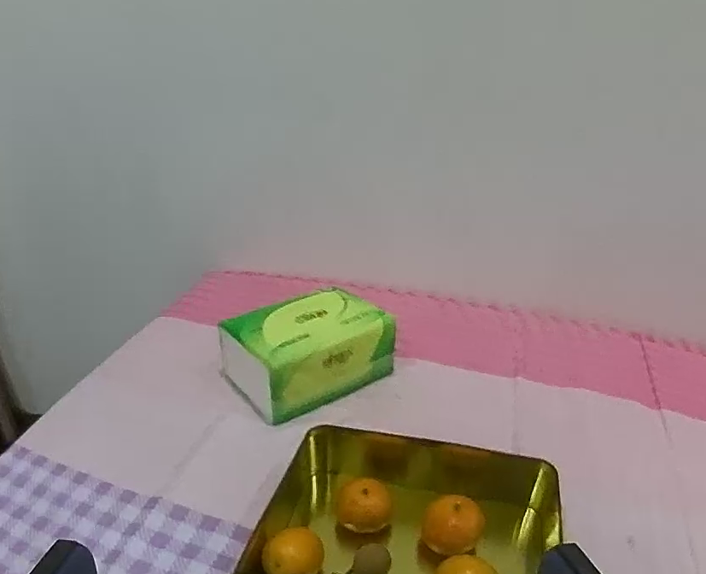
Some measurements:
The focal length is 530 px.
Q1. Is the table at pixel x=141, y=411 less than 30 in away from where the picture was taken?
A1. Yes.

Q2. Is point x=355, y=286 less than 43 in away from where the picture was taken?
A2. Yes.

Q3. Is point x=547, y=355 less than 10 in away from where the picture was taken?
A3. No.

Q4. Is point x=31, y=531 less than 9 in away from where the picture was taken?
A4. No.

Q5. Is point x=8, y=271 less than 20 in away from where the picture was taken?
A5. No.

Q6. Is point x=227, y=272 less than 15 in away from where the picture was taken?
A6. No.

